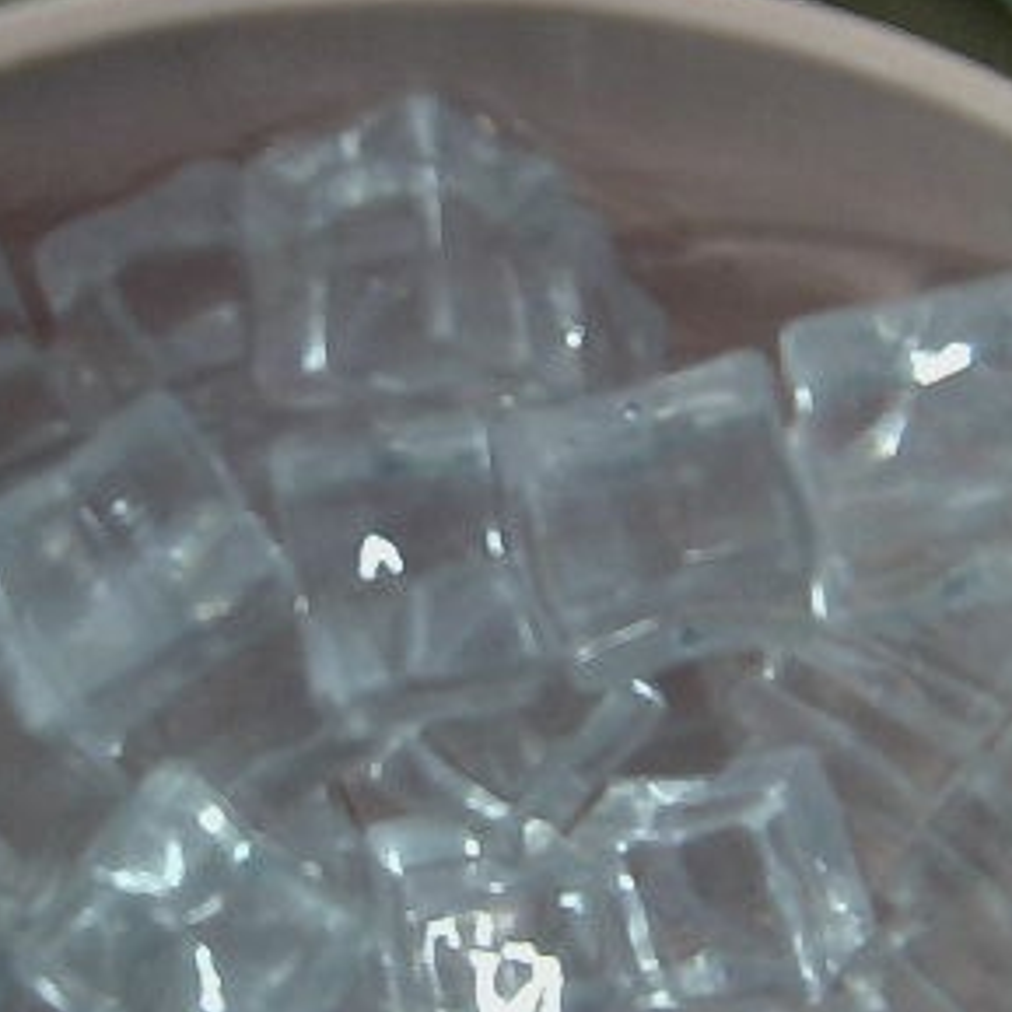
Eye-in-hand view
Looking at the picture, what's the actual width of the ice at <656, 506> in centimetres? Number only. 2.3
